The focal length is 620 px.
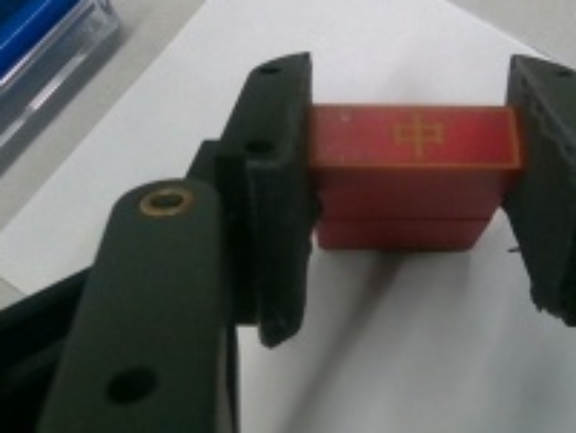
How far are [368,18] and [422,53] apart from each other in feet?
0.05

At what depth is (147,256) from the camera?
0.231 ft

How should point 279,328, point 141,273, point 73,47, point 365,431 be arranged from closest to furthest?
point 141,273 < point 279,328 < point 365,431 < point 73,47

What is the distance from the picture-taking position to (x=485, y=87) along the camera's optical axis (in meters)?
0.14

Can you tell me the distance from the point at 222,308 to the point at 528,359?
8.0cm

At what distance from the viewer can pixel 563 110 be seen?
85mm

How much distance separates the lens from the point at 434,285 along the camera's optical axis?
4.97 inches

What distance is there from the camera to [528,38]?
0.464 feet

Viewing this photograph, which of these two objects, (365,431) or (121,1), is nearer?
(365,431)

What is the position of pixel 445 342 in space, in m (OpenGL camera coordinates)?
(0.032, -0.025, -0.123)

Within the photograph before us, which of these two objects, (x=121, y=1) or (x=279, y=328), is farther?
(x=121, y=1)

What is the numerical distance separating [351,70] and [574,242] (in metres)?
0.08

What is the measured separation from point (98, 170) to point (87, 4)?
0.04 metres

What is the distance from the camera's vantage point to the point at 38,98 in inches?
5.70

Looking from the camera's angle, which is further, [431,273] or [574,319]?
[431,273]

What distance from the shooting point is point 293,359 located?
0.12 meters

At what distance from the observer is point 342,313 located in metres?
0.13

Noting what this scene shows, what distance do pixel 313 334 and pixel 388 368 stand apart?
0.02 metres

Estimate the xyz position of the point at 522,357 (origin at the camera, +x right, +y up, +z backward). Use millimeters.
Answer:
(47, -28, -120)

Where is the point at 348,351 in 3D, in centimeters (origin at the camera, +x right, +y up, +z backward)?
(1.2, -2.6, -12.4)

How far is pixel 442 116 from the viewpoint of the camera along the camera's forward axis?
0.10 meters

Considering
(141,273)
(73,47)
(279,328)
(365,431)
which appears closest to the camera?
(141,273)

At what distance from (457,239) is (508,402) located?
0.03 meters
